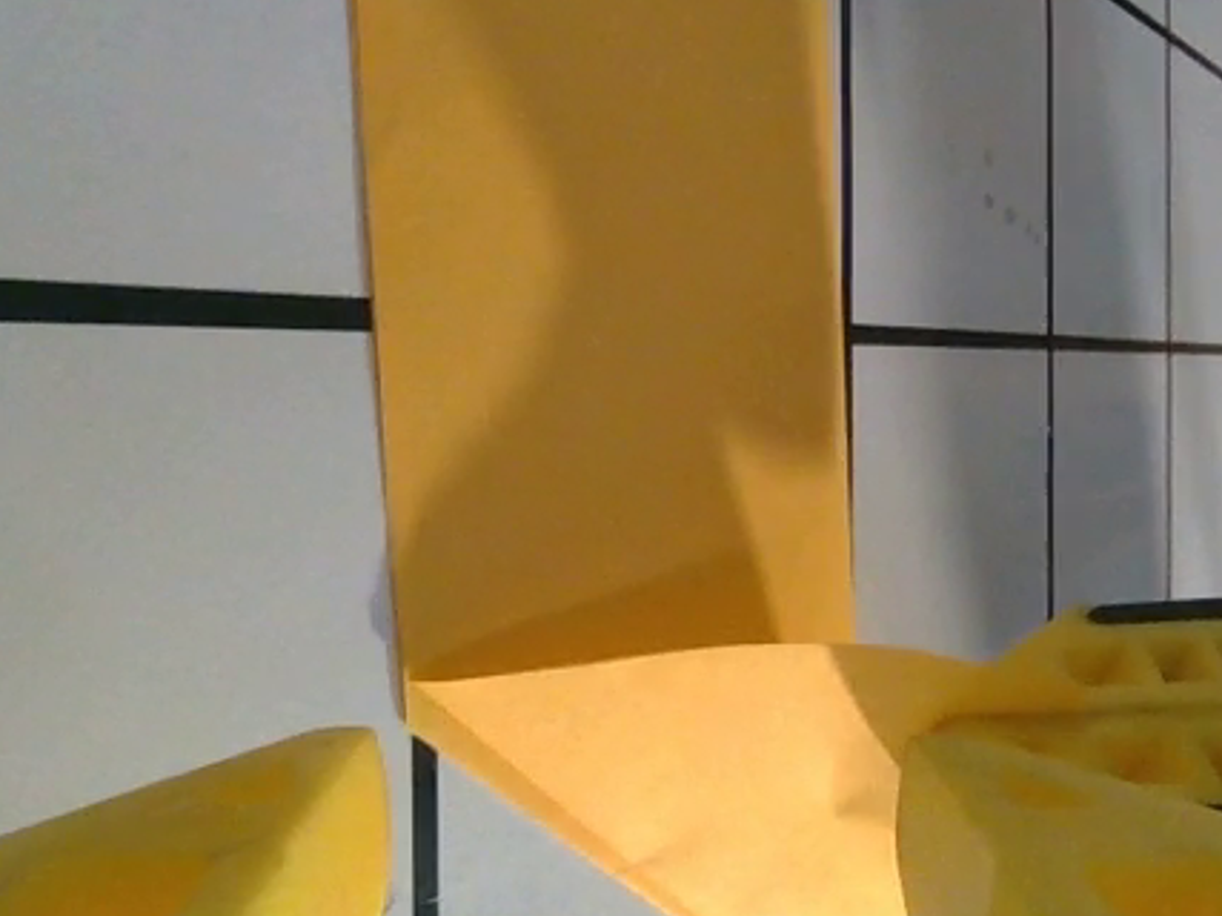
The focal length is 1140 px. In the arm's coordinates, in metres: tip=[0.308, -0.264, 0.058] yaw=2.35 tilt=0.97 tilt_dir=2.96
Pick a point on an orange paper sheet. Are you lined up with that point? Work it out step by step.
Orange paper sheet: at (599, 90)
Going straight down, the gripper lands at: (298, 693)
Gap right in the picture ≈ 0.046 m
Gap up in the picture ≈ 0.077 m
Picture right, in the arm's axes = (cos(yaw), sin(yaw)) = (cos(2.35), sin(2.35)) = (-0.703, 0.711)
Picture up, in the arm's axes = (-sin(yaw), cos(yaw)) = (-0.711, -0.703)
Move = gap right × picture right + gap up × picture up = 0.046 × (-0.703, 0.711) + 0.077 × (-0.711, -0.703) = (-0.087, -0.021) m
Goal = tip + move = (0.308, -0.264) + (-0.087, -0.021) = (0.221, -0.285) m
Distance to move = √((-0.087)² + (-0.021)²) = 0.089 m
Lined up (within 0.02 m)? 0.089 ≥ 0.02, so no
